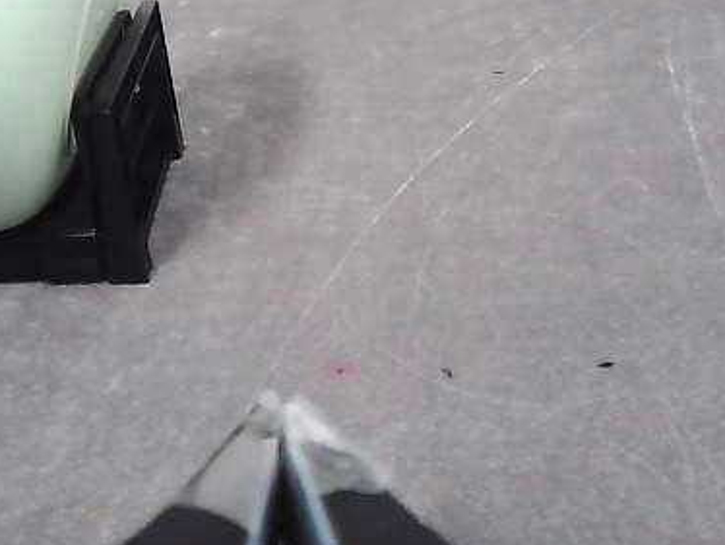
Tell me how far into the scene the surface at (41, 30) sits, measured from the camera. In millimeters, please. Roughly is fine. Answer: 265
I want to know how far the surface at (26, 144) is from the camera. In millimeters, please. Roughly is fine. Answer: 288
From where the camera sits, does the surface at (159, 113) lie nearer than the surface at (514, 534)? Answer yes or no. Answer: no
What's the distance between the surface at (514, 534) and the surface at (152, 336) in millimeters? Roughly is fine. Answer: 150
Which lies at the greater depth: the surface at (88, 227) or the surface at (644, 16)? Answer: surface at (644, 16)
